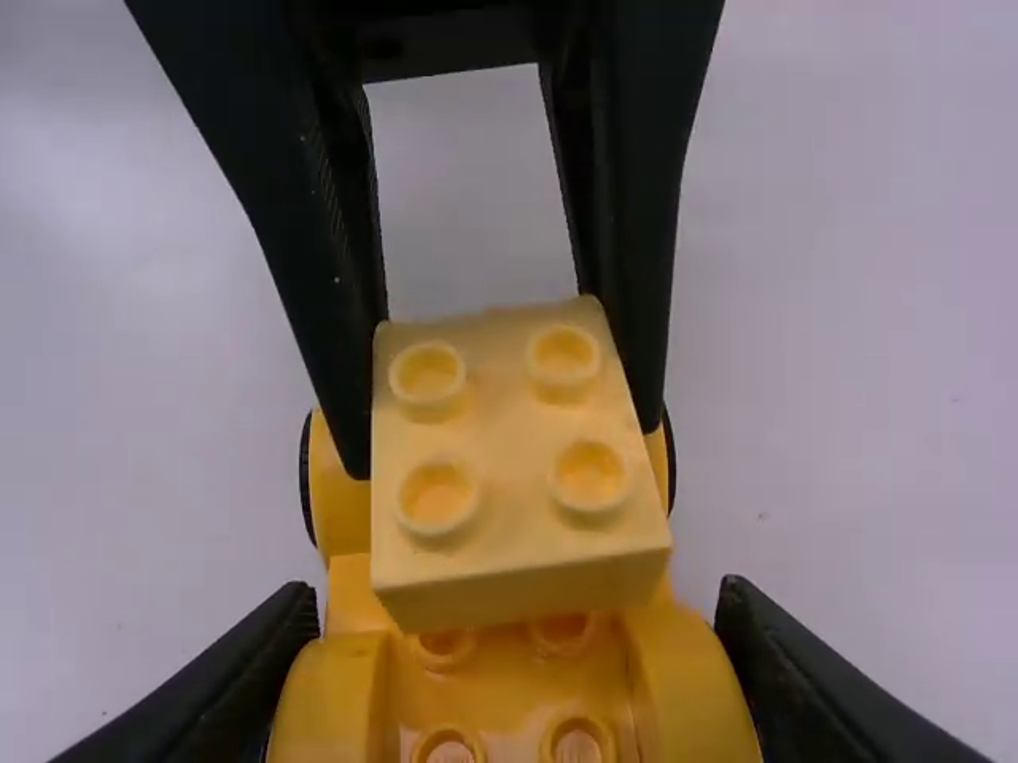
<question>Compared to 78 mm, is the yellow block seen at (517, 499) wider? Answer in JSON.</question>
<answer>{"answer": false}</answer>
